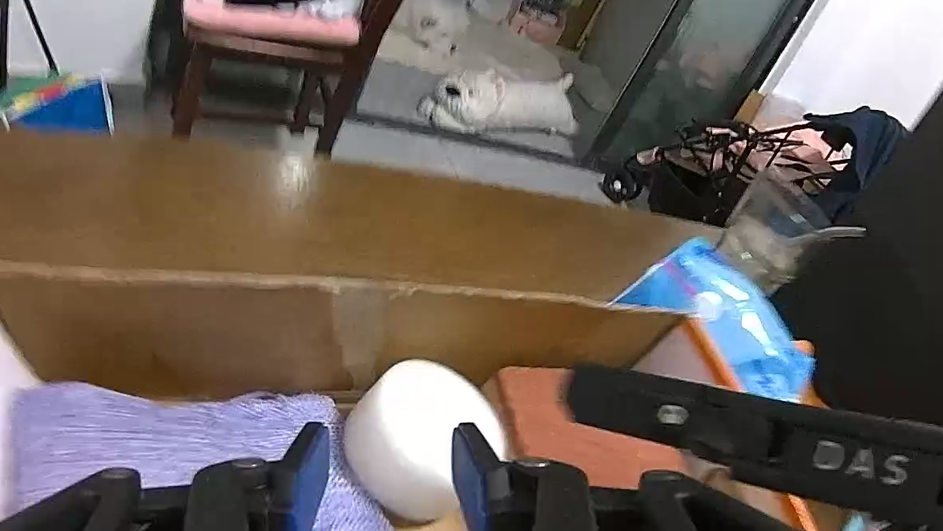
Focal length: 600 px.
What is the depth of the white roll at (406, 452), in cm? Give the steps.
Actual span ≈ 5.8 cm
Edge pixels: (368, 490), (475, 386)
Span in pixels = √((475 - 368)² + (490 - 386)²) = 149 px
Depth = focal length · actual span / span in pixels = 600 · 5.8 / 149 = 23.4 cm
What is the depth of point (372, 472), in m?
0.213
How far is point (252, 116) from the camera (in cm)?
166.6
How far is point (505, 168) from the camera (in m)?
2.073
